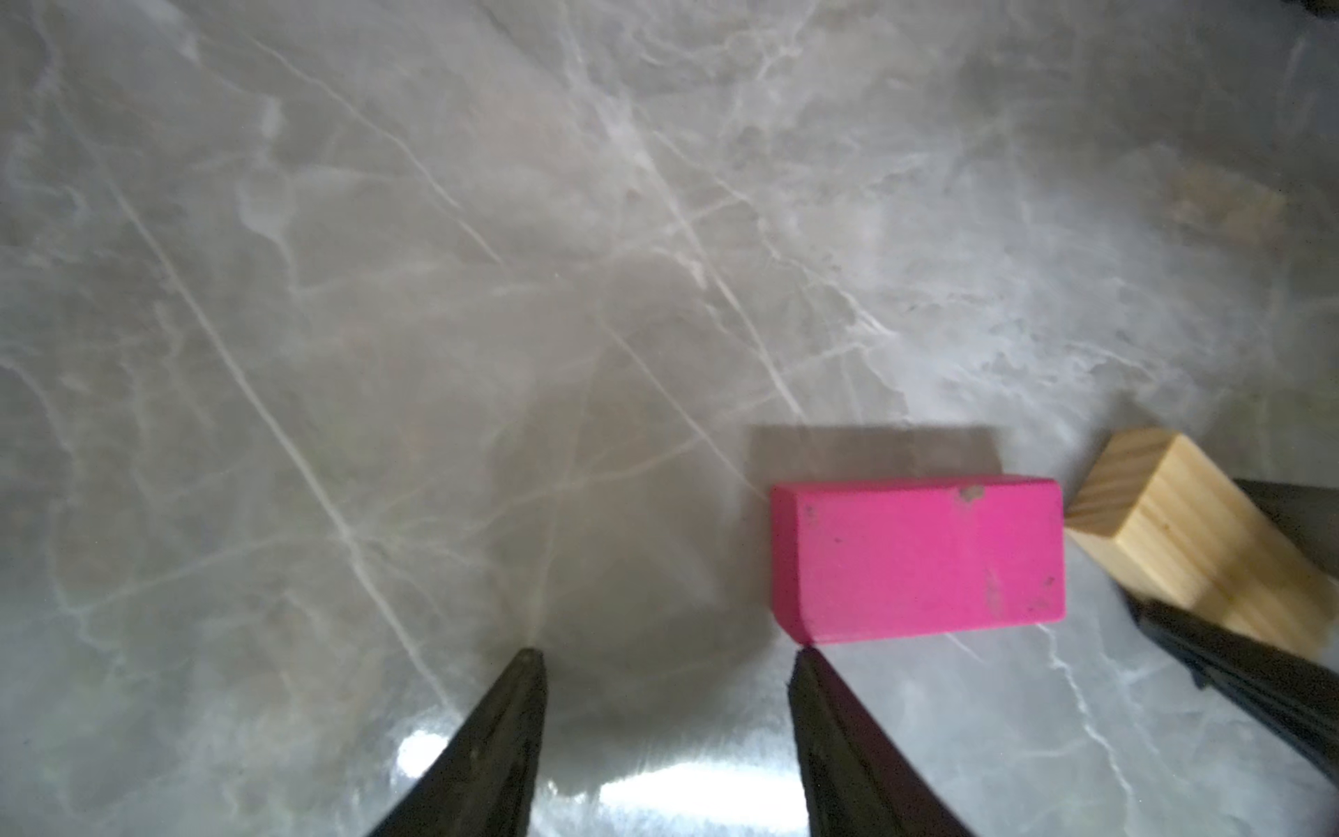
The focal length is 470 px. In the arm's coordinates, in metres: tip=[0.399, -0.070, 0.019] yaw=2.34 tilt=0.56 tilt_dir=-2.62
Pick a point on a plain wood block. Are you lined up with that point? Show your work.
Plain wood block: pixel (1164, 521)
Spot straight below the gripper: (662, 663)
Offset right in the picture ≈ 0.111 m
Offset up in the picture ≈ 0.029 m
Picture right, in the arm's axes = (cos(yaw), sin(yaw)) = (cos(2.34), sin(2.34)) = (-0.696, 0.718)
Picture up, in the arm's axes = (-sin(yaw), cos(yaw)) = (-0.718, -0.696)
Move = offset right · picture right + offset up · picture up = 0.111 · (-0.696, 0.718) + 0.029 · (-0.718, -0.696) = (-0.098, 0.060) m
Goal = tip + move = (0.399, -0.070) + (-0.098, 0.060) = (0.301, -0.010) m
Length of the move = √((-0.098)² + 0.060²) = 0.115 m
Lined up (within 0.02 m)? 0.115 ≥ 0.02, so no
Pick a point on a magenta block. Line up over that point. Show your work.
Magenta block: pixel (899, 556)
Spot straight below the gripper: (662, 663)
Offset right in the picture ≈ 0.046 m
Offset up in the picture ≈ 0.023 m
Picture right, in the arm's axes = (cos(yaw), sin(yaw)) = (cos(2.34), sin(2.34)) = (-0.696, 0.718)
Picture up, in the arm's axes = (-sin(yaw), cos(yaw)) = (-0.718, -0.696)
Move = offset right · picture right + offset up · picture up = 0.046 · (-0.696, 0.718) + 0.023 · (-0.718, -0.696) = (-0.049, 0.017) m
Goal = tip + move = (0.399, -0.070) + (-0.049, 0.017) = (0.350, -0.053) m
Length of the move = √((-0.049)² + 0.017²) = 0.052 m
Lined up already (within 0.02 m)? 0.052 ≥ 0.02, so no
